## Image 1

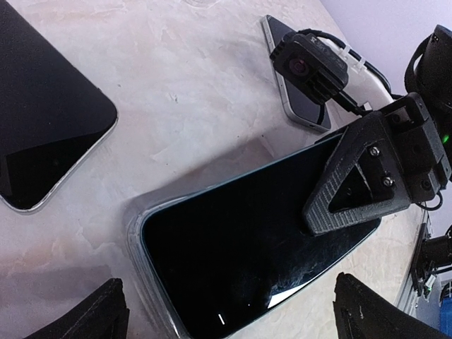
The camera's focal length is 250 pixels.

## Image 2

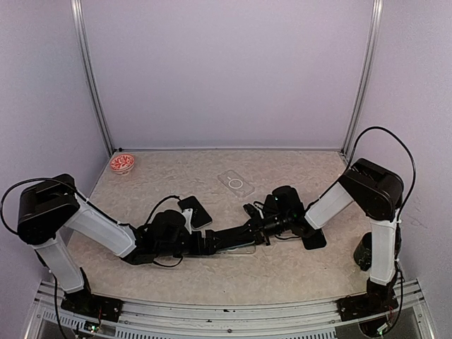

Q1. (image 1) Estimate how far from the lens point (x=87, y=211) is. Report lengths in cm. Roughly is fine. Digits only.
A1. 10

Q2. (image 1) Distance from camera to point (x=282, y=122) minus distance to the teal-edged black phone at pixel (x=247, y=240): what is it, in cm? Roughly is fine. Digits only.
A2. 9

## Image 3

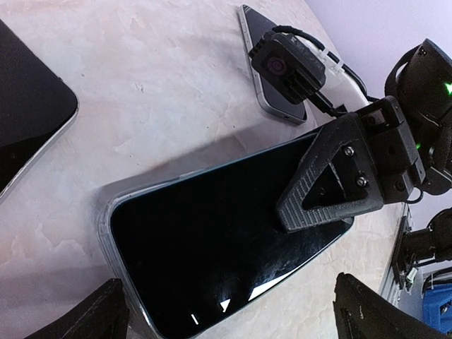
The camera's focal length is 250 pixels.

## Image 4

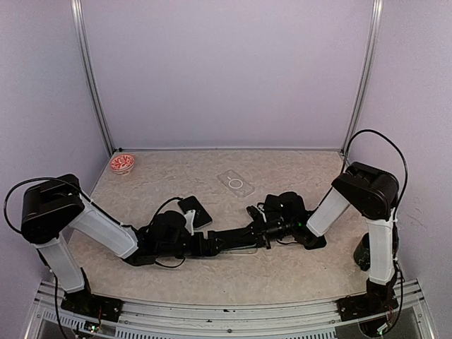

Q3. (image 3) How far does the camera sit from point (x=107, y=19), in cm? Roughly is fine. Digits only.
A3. 13

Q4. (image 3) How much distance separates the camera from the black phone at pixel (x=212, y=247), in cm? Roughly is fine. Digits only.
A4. 11

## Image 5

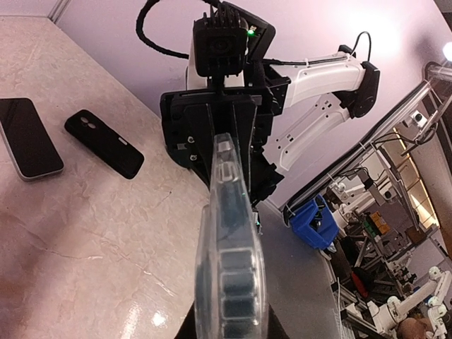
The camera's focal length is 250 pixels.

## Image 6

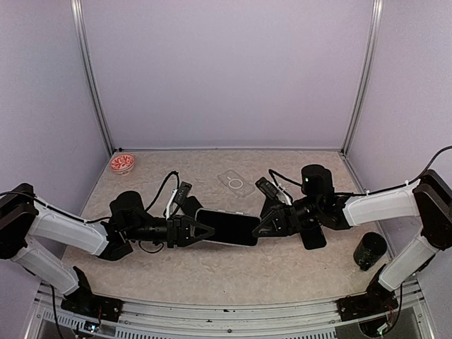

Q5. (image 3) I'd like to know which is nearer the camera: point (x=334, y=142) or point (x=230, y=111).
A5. point (x=334, y=142)

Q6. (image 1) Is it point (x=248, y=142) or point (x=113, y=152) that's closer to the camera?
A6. point (x=113, y=152)

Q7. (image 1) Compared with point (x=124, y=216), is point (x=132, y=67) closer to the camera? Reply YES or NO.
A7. NO

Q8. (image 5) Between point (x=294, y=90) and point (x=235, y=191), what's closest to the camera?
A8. point (x=235, y=191)

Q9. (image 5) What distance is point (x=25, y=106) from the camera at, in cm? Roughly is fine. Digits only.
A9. 28

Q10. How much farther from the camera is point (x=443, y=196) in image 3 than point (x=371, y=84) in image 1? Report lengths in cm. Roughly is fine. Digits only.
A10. 34

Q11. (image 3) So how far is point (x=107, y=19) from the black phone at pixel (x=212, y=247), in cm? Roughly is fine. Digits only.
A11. 16

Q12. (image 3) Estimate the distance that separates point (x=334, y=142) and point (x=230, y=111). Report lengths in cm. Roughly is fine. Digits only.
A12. 8

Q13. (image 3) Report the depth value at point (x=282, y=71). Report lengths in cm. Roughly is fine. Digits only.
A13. 16

